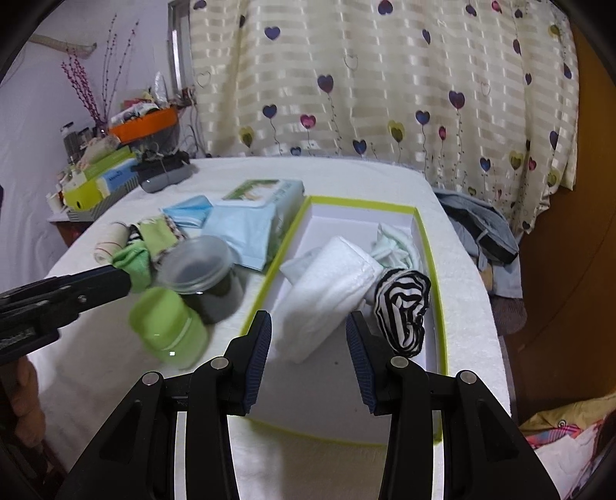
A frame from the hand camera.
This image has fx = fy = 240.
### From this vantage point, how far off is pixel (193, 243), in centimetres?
Approx. 21 cm

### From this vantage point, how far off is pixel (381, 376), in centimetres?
Approx. 7 cm

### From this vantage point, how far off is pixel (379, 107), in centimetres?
Approx. 59 cm

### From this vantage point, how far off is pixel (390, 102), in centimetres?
Approx. 57 cm

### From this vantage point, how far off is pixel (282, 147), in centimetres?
Approx. 70 cm

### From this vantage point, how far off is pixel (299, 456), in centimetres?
Approx. 12 cm

